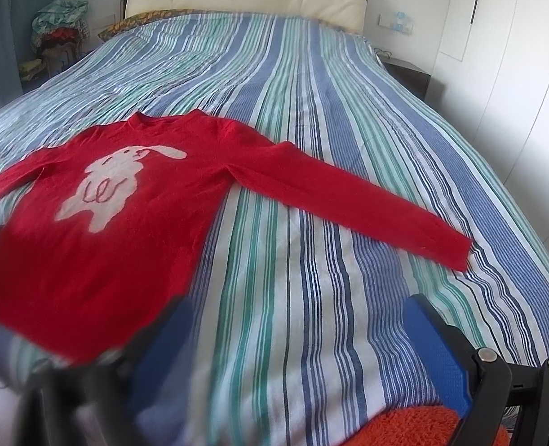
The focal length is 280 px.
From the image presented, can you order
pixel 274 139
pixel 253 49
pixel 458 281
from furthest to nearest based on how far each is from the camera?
pixel 253 49
pixel 274 139
pixel 458 281

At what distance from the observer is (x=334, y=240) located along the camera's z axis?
307 millimetres

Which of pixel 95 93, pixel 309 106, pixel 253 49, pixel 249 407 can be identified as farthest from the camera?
pixel 253 49

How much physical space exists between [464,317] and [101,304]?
356 mm

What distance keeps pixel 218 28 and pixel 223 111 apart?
3.834 ft

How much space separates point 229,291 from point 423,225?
25.6cm

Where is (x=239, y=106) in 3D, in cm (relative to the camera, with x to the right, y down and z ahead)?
(-7.8, -25.1, 56.1)

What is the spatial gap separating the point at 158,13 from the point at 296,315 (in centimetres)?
195.0

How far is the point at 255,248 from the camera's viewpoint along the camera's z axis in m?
0.292

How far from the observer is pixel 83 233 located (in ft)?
0.929

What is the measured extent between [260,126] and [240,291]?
345 mm

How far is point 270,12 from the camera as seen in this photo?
1.344 m

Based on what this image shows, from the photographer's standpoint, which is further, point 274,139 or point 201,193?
point 274,139

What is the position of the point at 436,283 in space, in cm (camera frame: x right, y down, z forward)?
(18.3, 7.0, 27.2)

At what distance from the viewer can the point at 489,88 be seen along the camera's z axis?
1031mm

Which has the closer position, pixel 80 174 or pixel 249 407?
pixel 249 407

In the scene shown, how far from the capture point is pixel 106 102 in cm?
62.9

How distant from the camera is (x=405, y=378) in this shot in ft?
0.560

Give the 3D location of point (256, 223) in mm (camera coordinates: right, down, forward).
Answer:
(-20, 0, 318)

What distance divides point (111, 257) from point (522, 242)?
0.523 m

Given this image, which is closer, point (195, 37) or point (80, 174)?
point (80, 174)

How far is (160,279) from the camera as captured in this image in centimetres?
25.1

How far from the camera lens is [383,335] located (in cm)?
22.3
